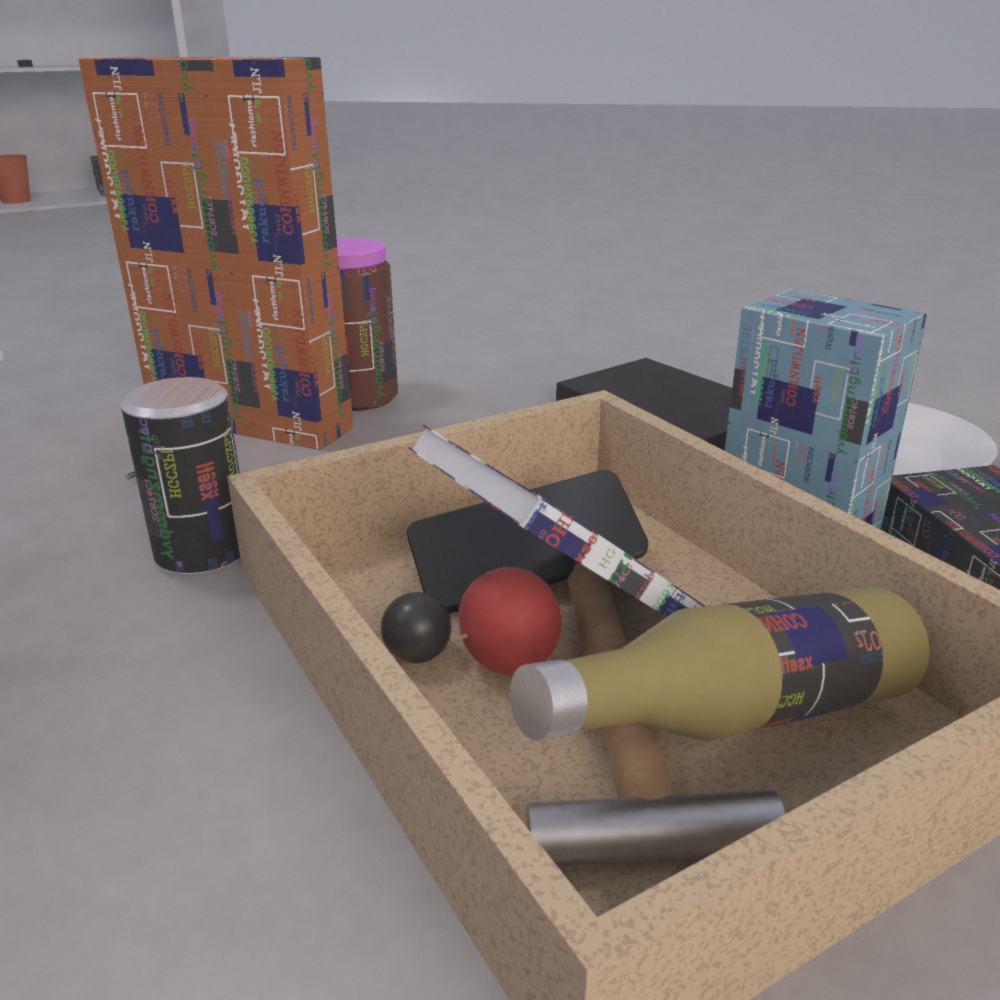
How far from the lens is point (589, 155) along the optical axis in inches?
105.62

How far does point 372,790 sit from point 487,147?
2763 mm

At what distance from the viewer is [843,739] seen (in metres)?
0.463

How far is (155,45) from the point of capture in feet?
6.862

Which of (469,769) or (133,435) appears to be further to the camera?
(133,435)

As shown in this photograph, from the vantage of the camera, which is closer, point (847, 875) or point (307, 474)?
point (847, 875)

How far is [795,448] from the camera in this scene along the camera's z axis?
0.605m

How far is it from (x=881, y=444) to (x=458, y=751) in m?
0.388

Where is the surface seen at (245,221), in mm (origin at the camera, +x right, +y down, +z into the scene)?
(-205, -224, 724)

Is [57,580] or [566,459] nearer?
[57,580]

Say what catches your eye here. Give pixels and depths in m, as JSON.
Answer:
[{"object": "phone", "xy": [504, 543], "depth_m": 0.584}, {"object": "bottle", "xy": [734, 668], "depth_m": 0.386}]

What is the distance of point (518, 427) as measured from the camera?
0.667 m

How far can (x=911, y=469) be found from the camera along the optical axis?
74.4 cm

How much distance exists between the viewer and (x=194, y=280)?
77.1cm

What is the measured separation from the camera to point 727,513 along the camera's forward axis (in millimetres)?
601

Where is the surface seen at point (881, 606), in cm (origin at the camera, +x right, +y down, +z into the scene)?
(19.5, 5.4, 45.9)

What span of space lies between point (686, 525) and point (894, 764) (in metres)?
0.307

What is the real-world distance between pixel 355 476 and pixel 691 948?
0.389 m
